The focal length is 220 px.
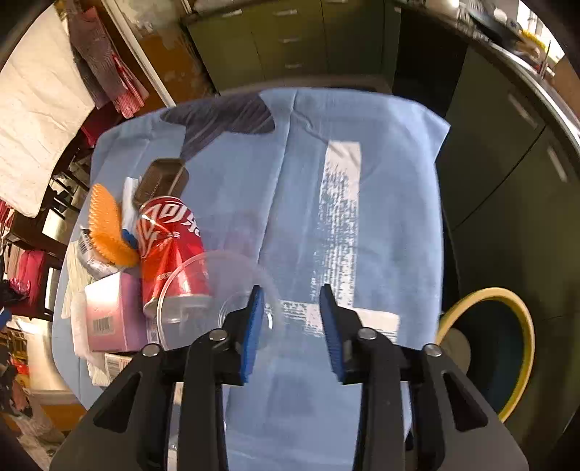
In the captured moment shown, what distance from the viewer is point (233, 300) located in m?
0.19

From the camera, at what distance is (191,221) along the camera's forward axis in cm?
19.4

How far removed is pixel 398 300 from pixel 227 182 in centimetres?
21.7

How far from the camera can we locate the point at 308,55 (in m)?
1.15

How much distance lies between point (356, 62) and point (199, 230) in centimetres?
164.3

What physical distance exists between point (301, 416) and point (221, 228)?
199mm

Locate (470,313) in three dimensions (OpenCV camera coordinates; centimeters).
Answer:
(28.2, 11.5, 24.5)

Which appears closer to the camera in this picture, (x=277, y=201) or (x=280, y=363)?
(x=280, y=363)

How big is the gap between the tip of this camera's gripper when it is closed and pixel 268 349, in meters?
0.08

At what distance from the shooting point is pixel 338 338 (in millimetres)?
78

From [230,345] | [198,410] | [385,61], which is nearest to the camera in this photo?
[198,410]

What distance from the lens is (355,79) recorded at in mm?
1292

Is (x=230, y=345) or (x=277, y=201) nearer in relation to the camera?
(x=230, y=345)

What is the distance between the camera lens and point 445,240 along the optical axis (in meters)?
0.79

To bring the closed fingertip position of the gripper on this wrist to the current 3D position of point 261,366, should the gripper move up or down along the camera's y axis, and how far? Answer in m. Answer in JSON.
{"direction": "down", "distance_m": 0.075}

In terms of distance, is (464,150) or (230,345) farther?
(464,150)

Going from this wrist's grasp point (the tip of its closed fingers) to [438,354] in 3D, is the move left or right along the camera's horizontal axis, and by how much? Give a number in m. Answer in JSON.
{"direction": "right", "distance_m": 0.054}

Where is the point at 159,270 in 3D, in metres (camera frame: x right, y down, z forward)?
(-0.101, 0.025, 0.155)

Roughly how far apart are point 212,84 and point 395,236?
1823mm

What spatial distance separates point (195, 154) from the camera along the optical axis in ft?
0.90

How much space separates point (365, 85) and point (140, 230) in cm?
169.2

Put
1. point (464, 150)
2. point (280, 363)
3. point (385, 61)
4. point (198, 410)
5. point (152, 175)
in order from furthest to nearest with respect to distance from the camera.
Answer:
1. point (385, 61)
2. point (464, 150)
3. point (152, 175)
4. point (280, 363)
5. point (198, 410)

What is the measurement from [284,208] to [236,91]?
1716 millimetres

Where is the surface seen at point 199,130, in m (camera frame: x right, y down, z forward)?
(-0.134, -0.164, 0.290)

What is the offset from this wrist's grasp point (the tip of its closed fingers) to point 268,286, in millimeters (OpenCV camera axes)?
(-18, 5, 67)

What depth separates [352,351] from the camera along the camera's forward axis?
0.07 m

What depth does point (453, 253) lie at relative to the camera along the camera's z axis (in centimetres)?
76.4
